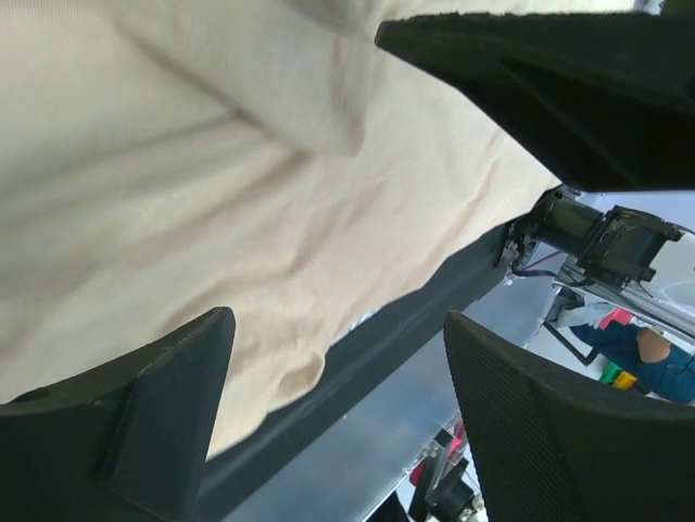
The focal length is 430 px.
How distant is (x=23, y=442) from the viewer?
5.2cm

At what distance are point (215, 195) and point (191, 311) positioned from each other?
0.062m

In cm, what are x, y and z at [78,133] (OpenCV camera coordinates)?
(-8.2, -4.1, 13.2)

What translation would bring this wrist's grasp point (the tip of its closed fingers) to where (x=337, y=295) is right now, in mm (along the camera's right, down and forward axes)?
(0, 3, 144)

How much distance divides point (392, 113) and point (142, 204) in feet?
0.469

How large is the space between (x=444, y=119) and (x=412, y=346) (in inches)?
9.93

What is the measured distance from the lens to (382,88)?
0.221 metres

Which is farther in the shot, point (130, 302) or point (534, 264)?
point (534, 264)

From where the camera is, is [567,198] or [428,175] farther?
[567,198]

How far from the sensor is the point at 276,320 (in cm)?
25.1

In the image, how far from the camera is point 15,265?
14.0 centimetres

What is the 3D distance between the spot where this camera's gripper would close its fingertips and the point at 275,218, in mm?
82

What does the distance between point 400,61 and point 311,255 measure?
0.115 m

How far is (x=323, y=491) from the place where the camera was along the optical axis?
490 mm

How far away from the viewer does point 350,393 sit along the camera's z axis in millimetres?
399

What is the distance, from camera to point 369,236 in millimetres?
285

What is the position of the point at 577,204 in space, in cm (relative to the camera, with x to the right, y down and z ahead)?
(27.7, -7.0, 49.1)

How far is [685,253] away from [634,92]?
436mm

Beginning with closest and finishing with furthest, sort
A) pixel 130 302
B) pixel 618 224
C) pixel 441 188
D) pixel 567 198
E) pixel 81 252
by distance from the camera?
pixel 81 252, pixel 130 302, pixel 441 188, pixel 618 224, pixel 567 198

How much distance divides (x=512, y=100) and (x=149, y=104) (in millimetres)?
114

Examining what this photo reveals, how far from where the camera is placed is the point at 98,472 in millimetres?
67

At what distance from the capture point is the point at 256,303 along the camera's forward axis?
0.241m

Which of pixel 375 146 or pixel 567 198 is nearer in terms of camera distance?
pixel 375 146

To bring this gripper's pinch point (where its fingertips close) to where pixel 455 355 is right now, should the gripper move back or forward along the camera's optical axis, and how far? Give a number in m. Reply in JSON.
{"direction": "back", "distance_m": 0.020}

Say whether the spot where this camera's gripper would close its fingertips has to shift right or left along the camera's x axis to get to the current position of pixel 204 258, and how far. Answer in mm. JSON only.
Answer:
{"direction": "left", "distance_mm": 60}

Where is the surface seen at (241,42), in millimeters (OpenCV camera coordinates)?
(-35, -81, 154)

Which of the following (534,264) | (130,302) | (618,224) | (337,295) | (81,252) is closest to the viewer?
(81,252)
